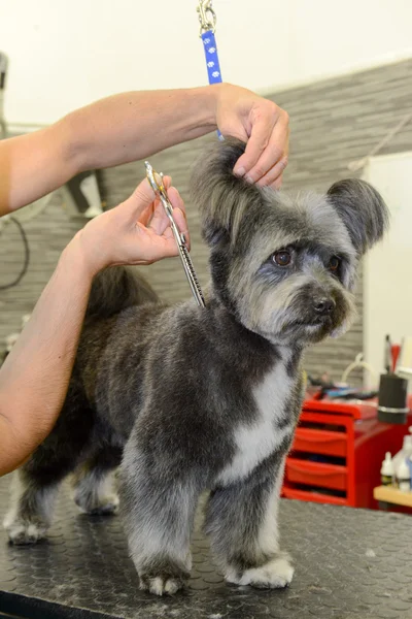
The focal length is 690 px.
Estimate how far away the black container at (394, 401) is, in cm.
236.7
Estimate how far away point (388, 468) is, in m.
2.31
